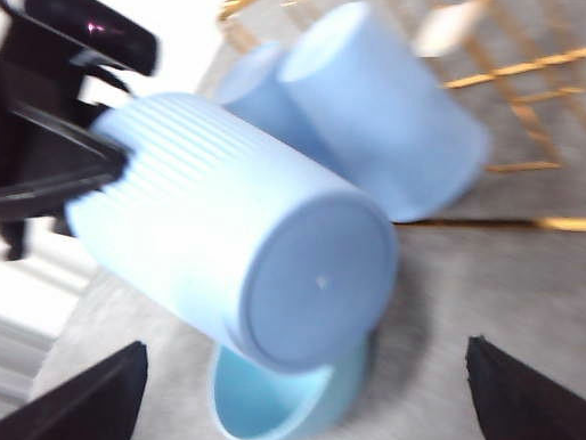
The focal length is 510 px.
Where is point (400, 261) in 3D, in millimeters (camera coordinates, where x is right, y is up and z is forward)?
(75, -29, 354)

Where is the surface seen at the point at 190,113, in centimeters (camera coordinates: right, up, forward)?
(-4.4, 4.6, 22.5)

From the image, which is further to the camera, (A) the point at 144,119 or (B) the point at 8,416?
(A) the point at 144,119

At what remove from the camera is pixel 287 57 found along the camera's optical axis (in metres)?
0.314

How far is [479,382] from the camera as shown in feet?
0.365

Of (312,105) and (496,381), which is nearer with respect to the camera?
(496,381)

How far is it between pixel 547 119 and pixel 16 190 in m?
0.298

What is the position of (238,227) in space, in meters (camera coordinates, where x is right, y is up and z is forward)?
(-0.020, -0.003, 0.187)

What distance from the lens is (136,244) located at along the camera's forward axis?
0.210 m

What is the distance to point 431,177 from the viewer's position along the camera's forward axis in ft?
0.937

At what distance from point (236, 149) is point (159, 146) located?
3.3cm

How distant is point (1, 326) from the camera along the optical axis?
3.756 feet

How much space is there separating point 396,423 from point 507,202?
5.84 inches

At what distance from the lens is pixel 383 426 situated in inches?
11.73

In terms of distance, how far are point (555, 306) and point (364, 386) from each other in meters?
0.126

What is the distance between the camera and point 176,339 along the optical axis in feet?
1.759

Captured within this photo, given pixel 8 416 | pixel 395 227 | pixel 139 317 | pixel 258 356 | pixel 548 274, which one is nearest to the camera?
pixel 8 416

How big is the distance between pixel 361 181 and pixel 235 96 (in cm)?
9.5

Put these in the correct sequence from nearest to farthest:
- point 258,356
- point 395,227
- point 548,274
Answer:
point 258,356 → point 548,274 → point 395,227

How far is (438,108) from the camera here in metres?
0.276

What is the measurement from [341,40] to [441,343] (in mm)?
177

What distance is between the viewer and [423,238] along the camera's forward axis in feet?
1.145
